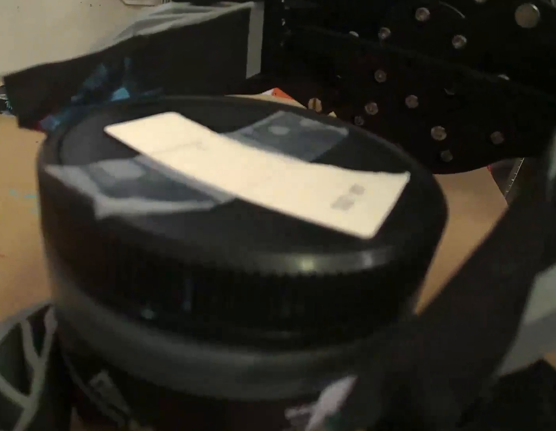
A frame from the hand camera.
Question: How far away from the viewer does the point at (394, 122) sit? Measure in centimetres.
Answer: 13.1 cm

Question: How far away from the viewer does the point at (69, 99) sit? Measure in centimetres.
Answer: 7.4 cm

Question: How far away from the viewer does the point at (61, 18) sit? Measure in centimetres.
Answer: 85.9 cm

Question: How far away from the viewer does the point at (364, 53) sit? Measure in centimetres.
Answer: 12.2 cm

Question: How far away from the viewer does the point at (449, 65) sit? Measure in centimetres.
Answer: 11.2 cm

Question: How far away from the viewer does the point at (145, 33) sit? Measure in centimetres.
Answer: 8.7 cm

